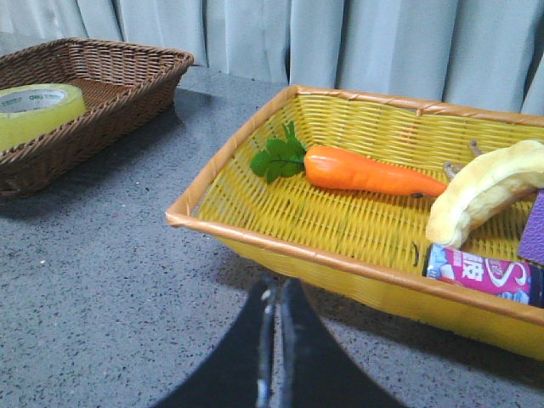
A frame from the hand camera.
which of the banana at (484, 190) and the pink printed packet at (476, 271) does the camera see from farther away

The banana

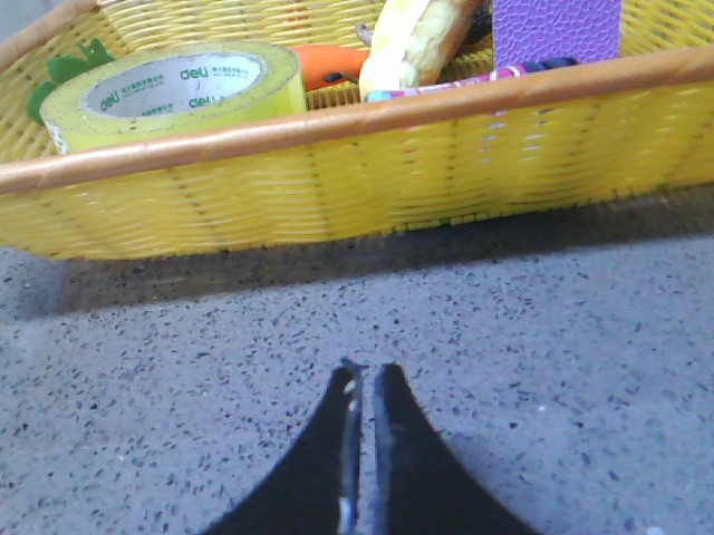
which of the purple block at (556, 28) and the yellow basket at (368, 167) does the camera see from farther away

The purple block

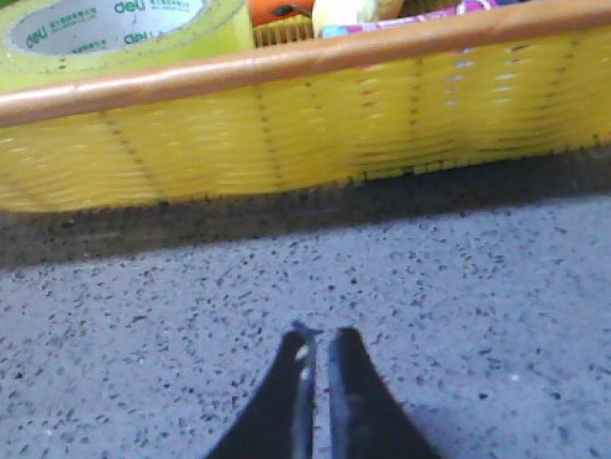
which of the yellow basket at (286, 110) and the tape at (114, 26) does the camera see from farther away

The tape

